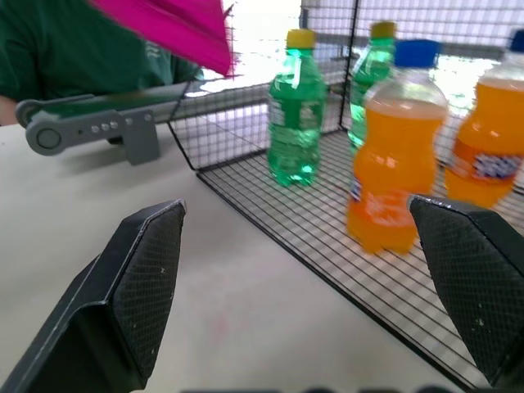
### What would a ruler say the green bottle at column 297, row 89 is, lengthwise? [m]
Approx. 0.158m

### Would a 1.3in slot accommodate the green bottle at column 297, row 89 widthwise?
No

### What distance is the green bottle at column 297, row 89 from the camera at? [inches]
Approx. 12.5in

